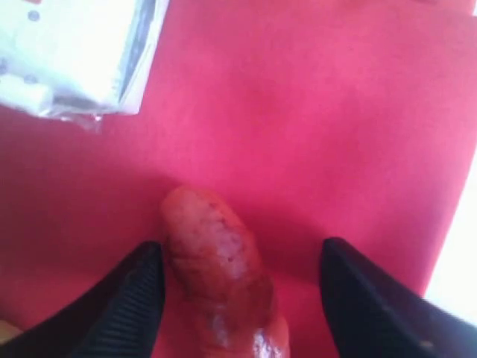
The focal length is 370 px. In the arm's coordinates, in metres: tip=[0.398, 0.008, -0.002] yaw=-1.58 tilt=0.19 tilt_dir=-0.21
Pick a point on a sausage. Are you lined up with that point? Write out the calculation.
Sausage: pixel (216, 262)
Where the gripper would land: (241, 267)
Gap right in the picture ≈ -0.009 m
Gap up in the picture ≈ 0.007 m
Picture right, in the arm's axes = (cos(yaw), sin(yaw)) = (cos(-1.58), sin(-1.58)) = (-0.009, -1.000)
Picture up, in the arm's axes = (-sin(yaw), cos(yaw)) = (1.000, -0.009)
Move = gap right · picture right + gap up · picture up = -0.009 · (-0.009, -1.000) + 0.007 · (1.000, -0.009) = (0.007, 0.009) m
Target = tip + move = (0.398, 0.008) + (0.007, 0.009) = (0.405, 0.017) m
Distance to move = √(0.007² + 0.009²) = 0.011 m
Lined up (within 0.02 m)? 0.011 < 0.02, so yes
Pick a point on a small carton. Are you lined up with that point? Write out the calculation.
Small carton: pixel (74, 51)
Where the gripper would land: (241, 267)
Gap right in the picture ≈ -0.040 m
Gap up in the picture ≈ 0.063 m
Picture right, in the arm's axes = (cos(yaw), sin(yaw)) = (cos(-1.58), sin(-1.58)) = (-0.009, -1.000)
Picture up, in the arm's axes = (-sin(yaw), cos(yaw)) = (1.000, -0.009)
Move = gap right · picture right + gap up · picture up = -0.040 · (-0.009, -1.000) + 0.063 · (1.000, -0.009) = (0.063, 0.039) m
Target = tip + move = (0.398, 0.008) + (0.063, 0.039) = (0.461, 0.047) m
Distance to move = √(0.063² + 0.039²) = 0.074 m
Lined up (within 0.02 m)? 0.074 ≥ 0.02, so no
